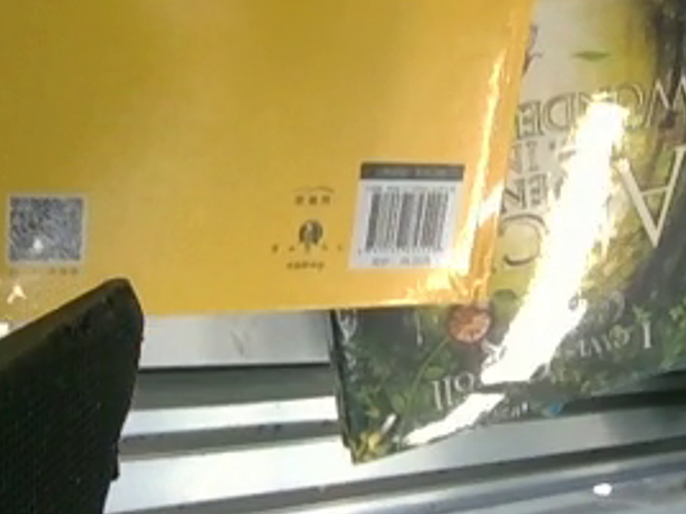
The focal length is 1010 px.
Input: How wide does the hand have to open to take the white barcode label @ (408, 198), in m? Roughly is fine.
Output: Looks like 0.03m.
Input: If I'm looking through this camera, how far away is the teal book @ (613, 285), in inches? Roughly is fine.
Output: It's about 14in away.
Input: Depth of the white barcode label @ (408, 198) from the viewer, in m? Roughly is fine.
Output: It's 0.29m away.
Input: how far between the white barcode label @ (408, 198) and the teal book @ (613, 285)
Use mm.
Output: 93mm
